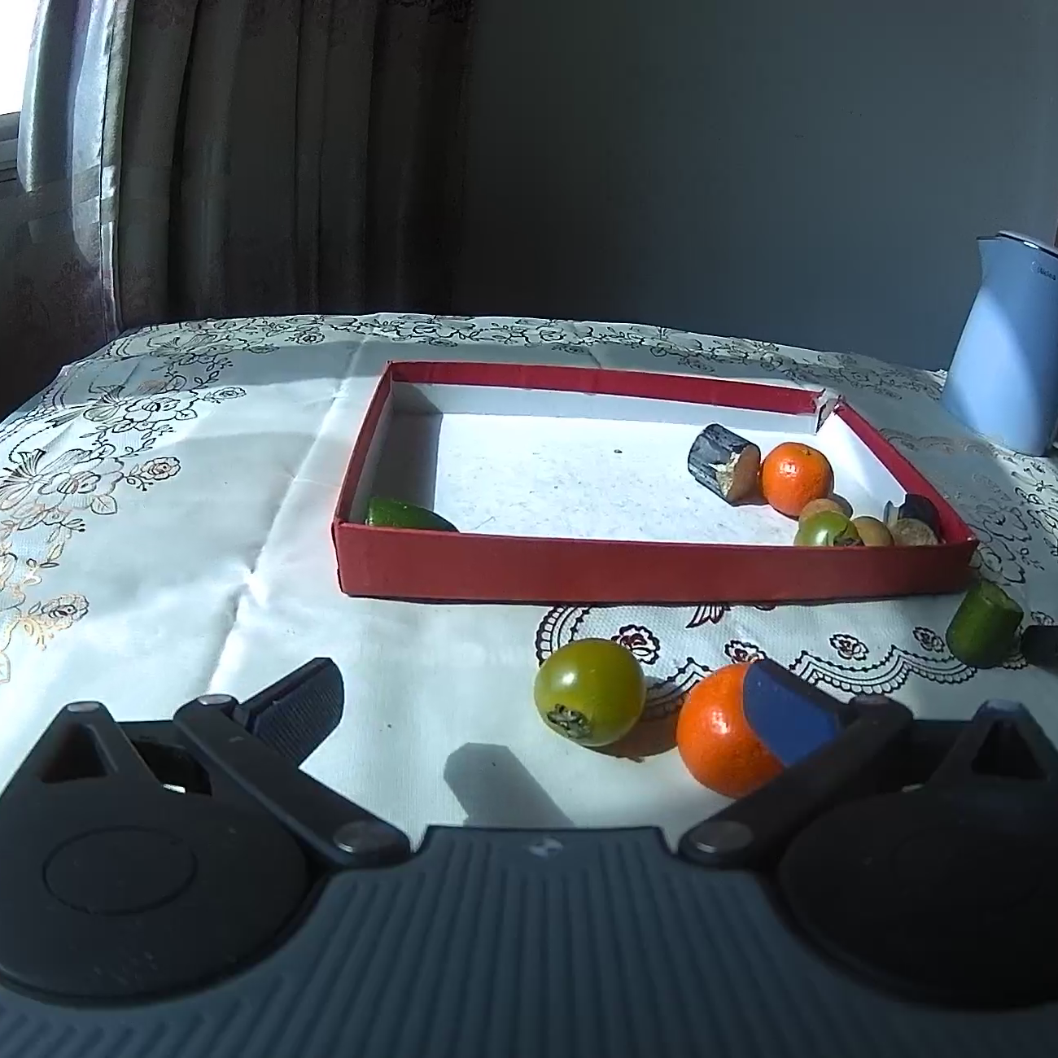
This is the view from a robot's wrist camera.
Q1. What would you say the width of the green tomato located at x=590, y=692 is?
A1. 0.034 m

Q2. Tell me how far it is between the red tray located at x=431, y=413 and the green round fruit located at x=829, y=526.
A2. 0.245 m

